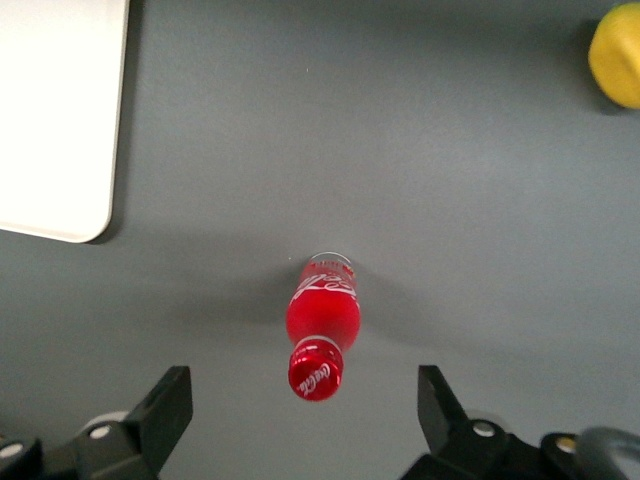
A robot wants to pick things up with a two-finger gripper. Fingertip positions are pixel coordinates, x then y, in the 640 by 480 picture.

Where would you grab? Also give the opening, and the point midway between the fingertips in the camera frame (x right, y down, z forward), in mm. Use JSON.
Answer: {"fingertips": [[273, 345], [359, 352]], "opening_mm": 47, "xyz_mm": [-4, 60, 212]}

